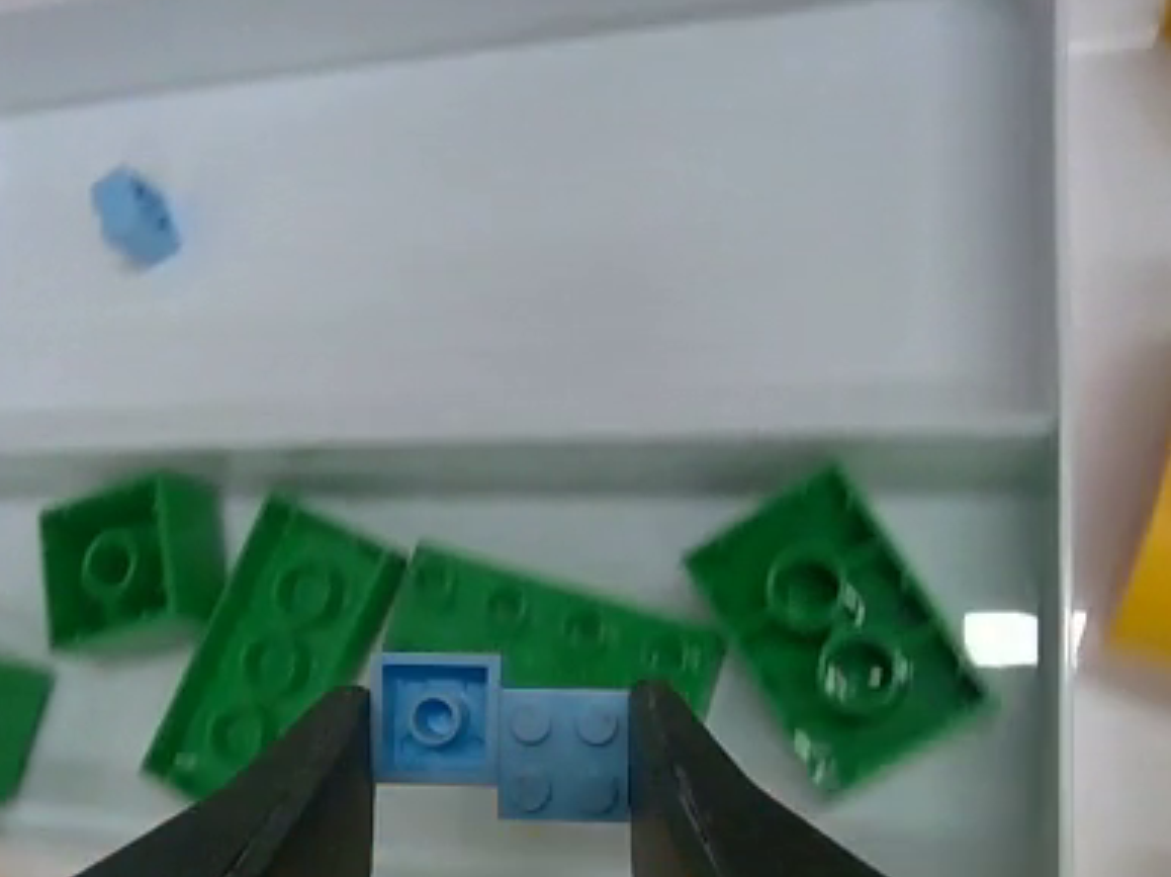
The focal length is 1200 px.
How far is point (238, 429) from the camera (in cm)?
26.8
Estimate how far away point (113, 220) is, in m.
0.272
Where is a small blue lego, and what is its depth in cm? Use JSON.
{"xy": [435, 726], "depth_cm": 14.7}
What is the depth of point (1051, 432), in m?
0.183
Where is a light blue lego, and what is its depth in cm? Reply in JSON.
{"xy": [562, 735], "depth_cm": 14.5}
